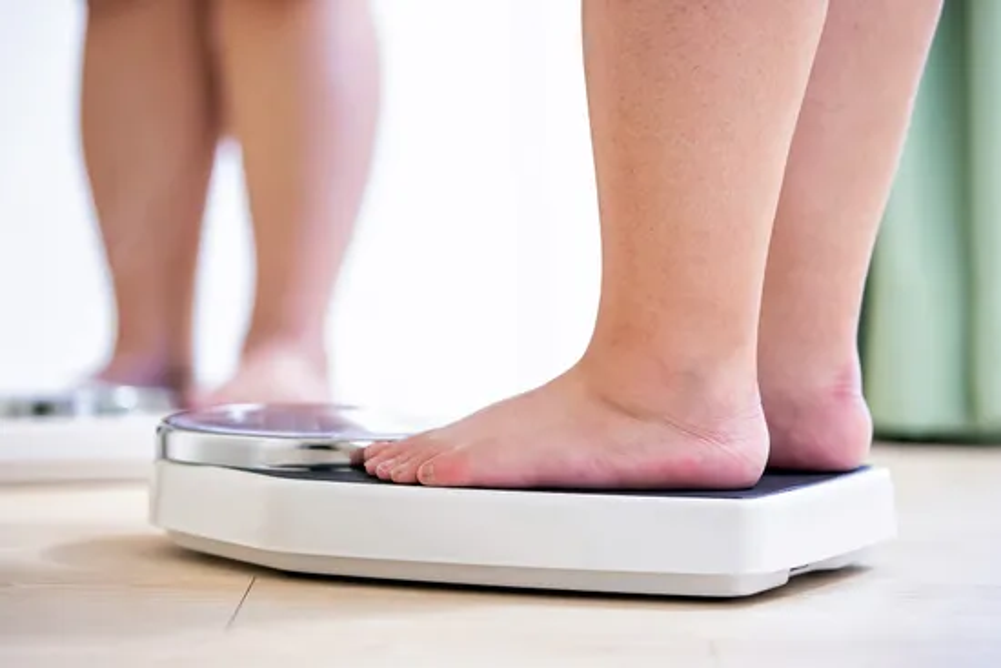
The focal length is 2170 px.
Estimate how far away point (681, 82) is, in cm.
125.0
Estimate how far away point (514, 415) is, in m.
1.336
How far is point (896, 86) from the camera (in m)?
1.385
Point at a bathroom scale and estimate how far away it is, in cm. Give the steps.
Location: (488, 532)
Edges: (155, 483), (887, 537)
Apparent span = √((887 - 155)² + (537 - 483)²) = 734 px
True span ≈ 44.0 cm
Distance = focal length · true span / apparent span = 2170 · 44.0 / 734 = 130.1 cm
